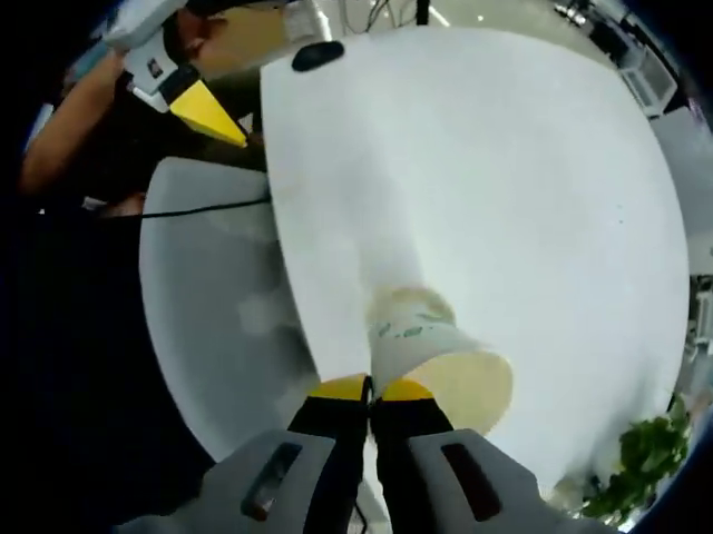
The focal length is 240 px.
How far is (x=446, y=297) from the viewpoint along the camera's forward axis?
0.906ft

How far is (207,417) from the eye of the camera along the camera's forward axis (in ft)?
0.60

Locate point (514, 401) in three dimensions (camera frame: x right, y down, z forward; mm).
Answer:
(219, 196, 263)

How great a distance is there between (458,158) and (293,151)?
231 mm

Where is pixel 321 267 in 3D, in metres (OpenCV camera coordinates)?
(-0.058, -0.004, 0.291)

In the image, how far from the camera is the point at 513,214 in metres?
0.27

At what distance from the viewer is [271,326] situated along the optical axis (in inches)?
11.65

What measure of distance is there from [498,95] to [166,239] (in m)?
0.52

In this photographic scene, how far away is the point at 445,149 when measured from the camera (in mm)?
277

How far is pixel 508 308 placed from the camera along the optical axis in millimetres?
267

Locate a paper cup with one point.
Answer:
[435,362]

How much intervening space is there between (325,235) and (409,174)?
5.22 inches

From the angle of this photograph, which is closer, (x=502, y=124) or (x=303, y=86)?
(x=502, y=124)

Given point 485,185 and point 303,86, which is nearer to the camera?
point 485,185

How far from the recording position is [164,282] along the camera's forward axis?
0.18 metres

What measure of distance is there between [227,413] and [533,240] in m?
0.45

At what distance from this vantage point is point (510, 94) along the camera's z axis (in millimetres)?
265
